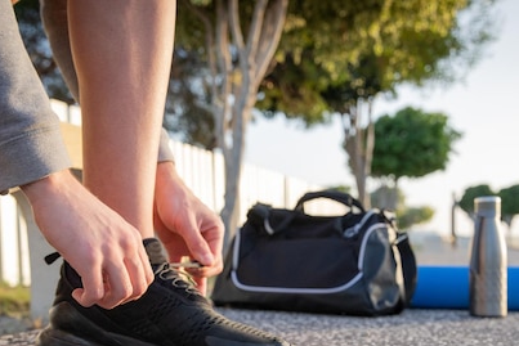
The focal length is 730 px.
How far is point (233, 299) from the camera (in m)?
1.544
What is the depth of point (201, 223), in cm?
99.7
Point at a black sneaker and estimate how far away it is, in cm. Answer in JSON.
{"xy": [157, 332], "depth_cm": 91.7}
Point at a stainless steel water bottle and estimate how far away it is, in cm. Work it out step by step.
Location: (488, 261)
Edges: (487, 196), (488, 315)
Size in pixels = sqrt((488 - 487)^2 + (315 - 196)^2) = 119 px
Actual size: about 23.2 cm
Depth = focal length * actual size / size in pixels = 730 * 23.2 / 119 = 142.3 cm
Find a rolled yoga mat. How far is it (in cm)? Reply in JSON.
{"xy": [457, 288], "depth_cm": 152.7}
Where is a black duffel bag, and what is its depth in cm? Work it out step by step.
Location: (320, 260)
Edges: (224, 263), (415, 260)
Size in pixels = sqrt((415 - 224)^2 + (263 - 260)^2) = 191 px
Actual size: about 39.0 cm
Depth = focal length * actual size / size in pixels = 730 * 39.0 / 191 = 149.1 cm
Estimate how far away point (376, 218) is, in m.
1.495
